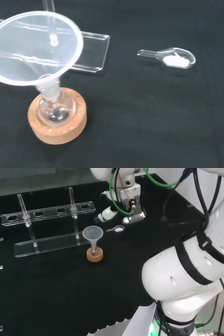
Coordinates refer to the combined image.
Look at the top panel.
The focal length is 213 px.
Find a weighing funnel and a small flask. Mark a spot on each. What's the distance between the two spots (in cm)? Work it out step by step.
Weighing funnel: at (175, 58), depth ~ 40.2 cm
Small flask: at (56, 109), depth ~ 28.4 cm
Difference in the image plane ~ 20.8 cm
Depth difference = 40.2 - 28.4 = 11.8 cm
Distance = sqrt(difference in the image plane**2 + depth difference**2) = sqrt(20.8**2 + 11.8**2) = 23.9 cm
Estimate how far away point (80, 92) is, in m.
0.361
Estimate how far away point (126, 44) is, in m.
0.441
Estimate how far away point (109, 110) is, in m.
0.343
